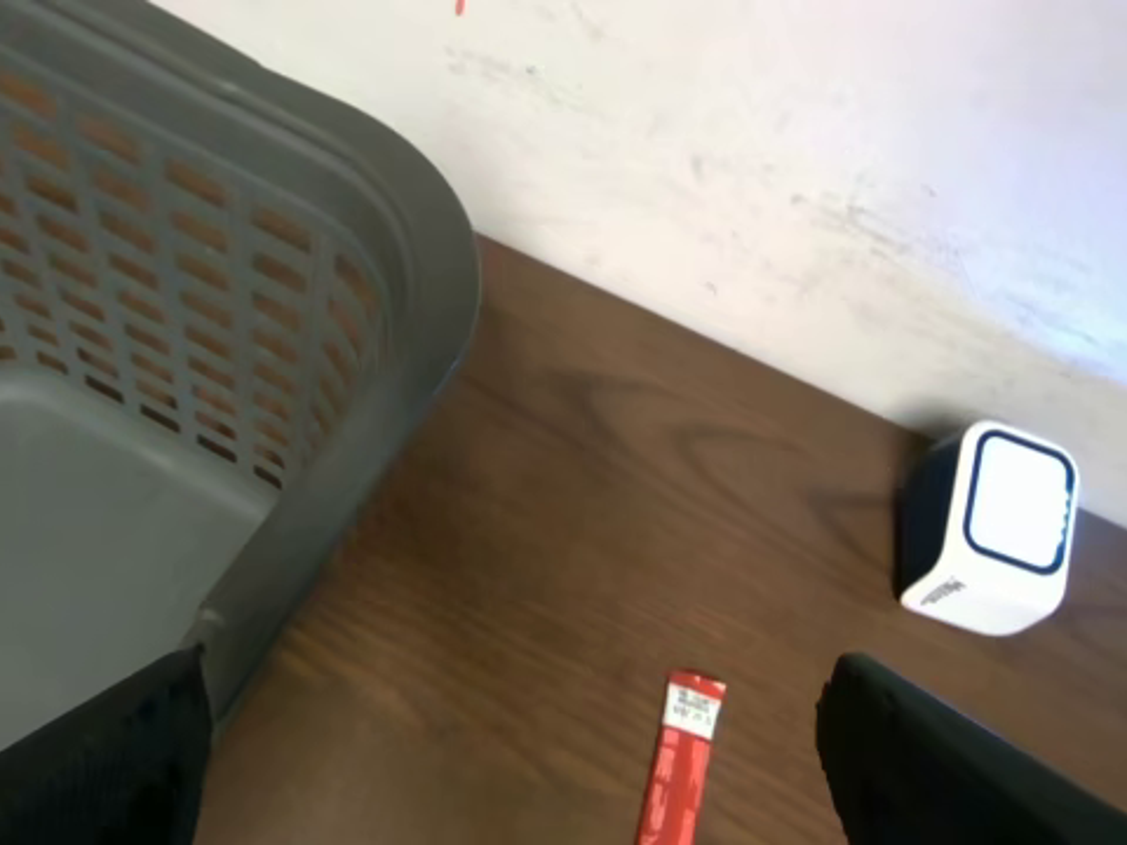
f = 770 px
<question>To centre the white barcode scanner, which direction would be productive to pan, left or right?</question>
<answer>Right.</answer>
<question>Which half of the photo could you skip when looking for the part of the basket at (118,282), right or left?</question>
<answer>Right.</answer>
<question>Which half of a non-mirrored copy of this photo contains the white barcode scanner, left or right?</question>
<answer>Right.</answer>
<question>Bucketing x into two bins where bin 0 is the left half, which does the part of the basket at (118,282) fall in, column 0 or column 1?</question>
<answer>Column 0.</answer>
